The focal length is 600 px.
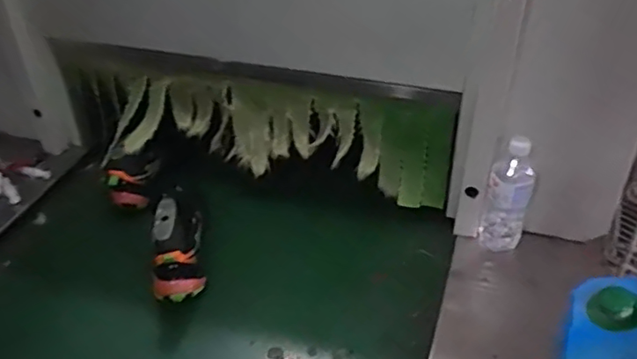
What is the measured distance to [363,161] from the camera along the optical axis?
1038 millimetres

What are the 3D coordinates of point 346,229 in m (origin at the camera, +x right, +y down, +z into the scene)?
(0.050, 0.090, 1.094)

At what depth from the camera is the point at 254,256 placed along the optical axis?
1053 mm

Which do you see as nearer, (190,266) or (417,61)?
(190,266)

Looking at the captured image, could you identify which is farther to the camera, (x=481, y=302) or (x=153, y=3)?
(x=481, y=302)

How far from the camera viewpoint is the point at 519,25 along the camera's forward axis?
0.81 meters

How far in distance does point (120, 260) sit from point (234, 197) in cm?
29.2

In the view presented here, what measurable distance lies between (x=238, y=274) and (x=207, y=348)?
143 mm

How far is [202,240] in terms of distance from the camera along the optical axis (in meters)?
1.00

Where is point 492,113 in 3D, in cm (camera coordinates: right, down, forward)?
(26.2, -9.9, 91.0)

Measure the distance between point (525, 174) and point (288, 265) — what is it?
1.399 feet

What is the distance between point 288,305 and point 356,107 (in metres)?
0.35

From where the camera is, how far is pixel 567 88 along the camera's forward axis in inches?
34.05

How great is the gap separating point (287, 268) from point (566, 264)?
46.7 cm

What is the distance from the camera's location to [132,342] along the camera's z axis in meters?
1.29

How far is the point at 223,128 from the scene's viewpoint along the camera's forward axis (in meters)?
1.07

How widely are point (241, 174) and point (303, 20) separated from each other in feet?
1.22

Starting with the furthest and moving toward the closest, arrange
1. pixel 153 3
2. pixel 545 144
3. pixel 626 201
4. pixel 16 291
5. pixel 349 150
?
1. pixel 626 201
2. pixel 16 291
3. pixel 349 150
4. pixel 545 144
5. pixel 153 3

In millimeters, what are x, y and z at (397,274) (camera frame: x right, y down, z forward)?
(135, 162, 1034)

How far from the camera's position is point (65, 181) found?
43.40 inches

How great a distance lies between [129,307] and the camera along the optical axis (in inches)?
50.08

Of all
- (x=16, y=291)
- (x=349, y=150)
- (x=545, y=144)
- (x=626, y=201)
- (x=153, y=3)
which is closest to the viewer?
(x=153, y=3)
